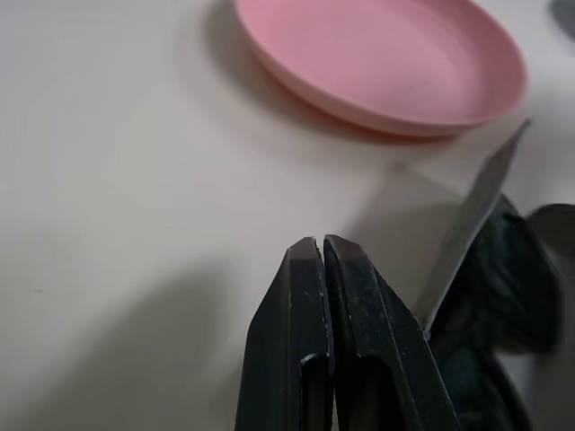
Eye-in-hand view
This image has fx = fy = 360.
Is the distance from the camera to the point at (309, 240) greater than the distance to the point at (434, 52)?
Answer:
no
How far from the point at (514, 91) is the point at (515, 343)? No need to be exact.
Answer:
Roughly 0.15 metres in a straight line.
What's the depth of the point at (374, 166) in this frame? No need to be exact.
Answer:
Approximately 0.18 metres.
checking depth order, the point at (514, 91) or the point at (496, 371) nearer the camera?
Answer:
The point at (496, 371) is closer.
